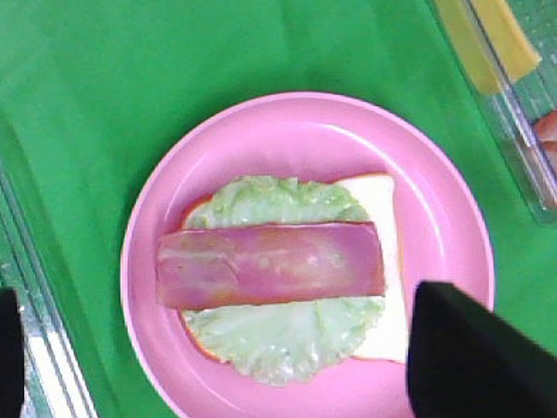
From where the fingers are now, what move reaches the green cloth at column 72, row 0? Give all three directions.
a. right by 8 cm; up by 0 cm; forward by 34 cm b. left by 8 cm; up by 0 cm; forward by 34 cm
b
